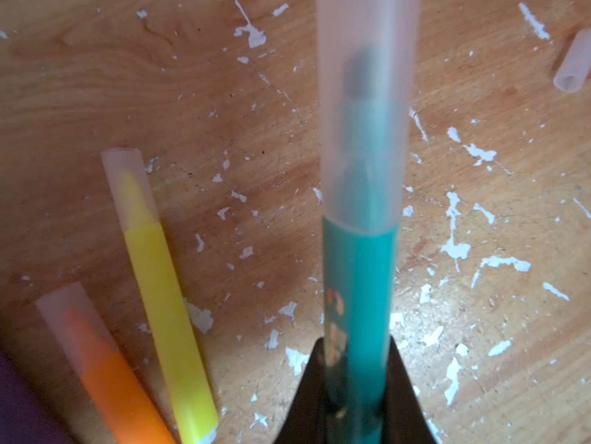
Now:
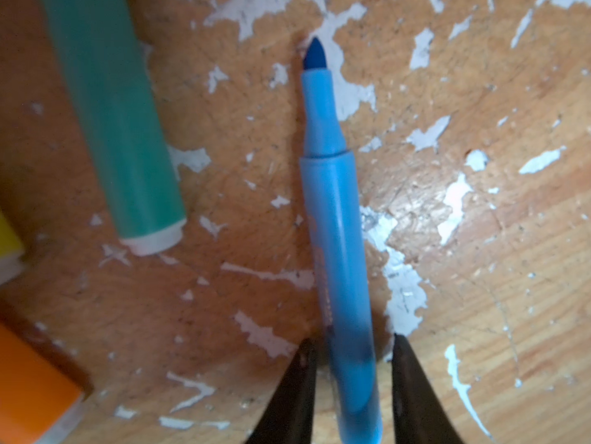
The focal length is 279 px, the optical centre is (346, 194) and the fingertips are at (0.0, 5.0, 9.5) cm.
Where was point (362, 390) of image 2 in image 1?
out of view
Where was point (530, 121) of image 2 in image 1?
[489, 325]
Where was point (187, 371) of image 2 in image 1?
out of view
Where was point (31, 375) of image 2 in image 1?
out of view
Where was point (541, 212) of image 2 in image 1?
[507, 379]
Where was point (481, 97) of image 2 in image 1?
[459, 314]
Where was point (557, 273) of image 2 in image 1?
[527, 422]
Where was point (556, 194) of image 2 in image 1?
[513, 367]
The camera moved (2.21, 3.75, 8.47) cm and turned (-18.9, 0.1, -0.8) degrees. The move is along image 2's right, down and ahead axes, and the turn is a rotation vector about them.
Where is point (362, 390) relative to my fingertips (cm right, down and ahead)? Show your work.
Match in image 1: out of view, so can't triangulate
Depth by eye ≈ 8.7 cm
Right of the camera ≈ 0.5 cm
Down from the camera ≈ 5.8 cm
Offset = (right, down, depth) - fingertips = (0.5, 5.8, 8.7) - (0.0, 5.0, 9.5) = (0.5, 0.8, -0.8) cm
Between the fingers? yes
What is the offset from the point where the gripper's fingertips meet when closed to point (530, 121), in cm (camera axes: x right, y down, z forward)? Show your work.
Match in image 1: (489, 325)
Lens distortion: small, but non-square pixels can throw off triangulation
Depth by eye ≈ 8.8 cm
Right of the camera = (x - centre x) × depth / focal length = (530 - 346) × 8.8 / 279 = 5.8 cm
Down from the camera = (y - centre y) × depth / focal length = (121 - 194) × 8.8 / 279 = -2.3 cm
Offset = (right, down, depth) - fingertips = (5.8, -2.3, 8.8) - (0.0, 5.0, 9.5) = (5.8, -7.3, -0.7) cm
Between the fingers? no
